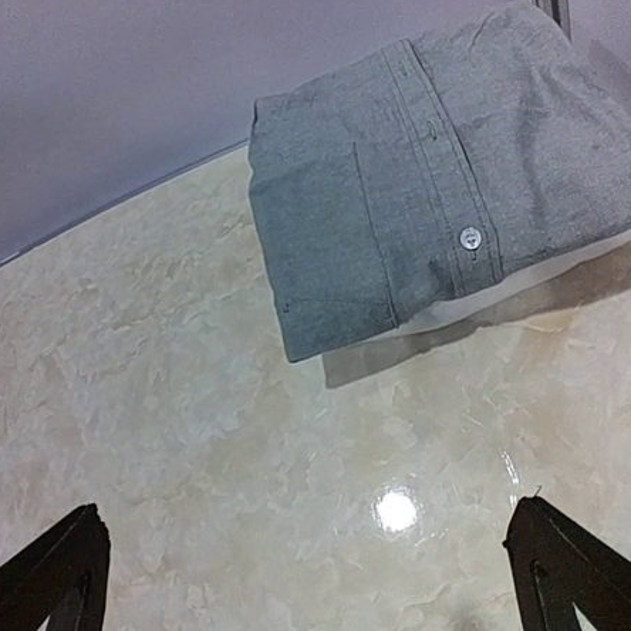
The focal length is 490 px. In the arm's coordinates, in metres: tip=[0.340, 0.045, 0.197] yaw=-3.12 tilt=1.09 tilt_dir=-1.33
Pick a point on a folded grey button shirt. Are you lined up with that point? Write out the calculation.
Folded grey button shirt: at (459, 191)
Spot straight below the gripper: (444, 558)
Gap right in the image ≈ 0.051 m
Gap up in the image ≈ 0.185 m
Image right, in the arm's axes = (cos(yaw), sin(yaw)) = (cos(-3.12), sin(-3.12)) = (-1.000, -0.022)
Image up, in the arm's axes = (-sin(yaw), cos(yaw)) = (0.022, -1.000)
Move = gap right * image right + gap up * image up = 0.051 * (-1.000, -0.022) + 0.185 * (0.022, -1.000) = (-0.047, -0.186) m
Goal = tip + move = (0.340, 0.045) + (-0.047, -0.186) = (0.293, -0.141) m
Distance to move = sqrt((-0.047)^2 + (-0.186)^2) = 0.192 m
Lined up (within 0.02 m)? 0.192 >= 0.02, so no
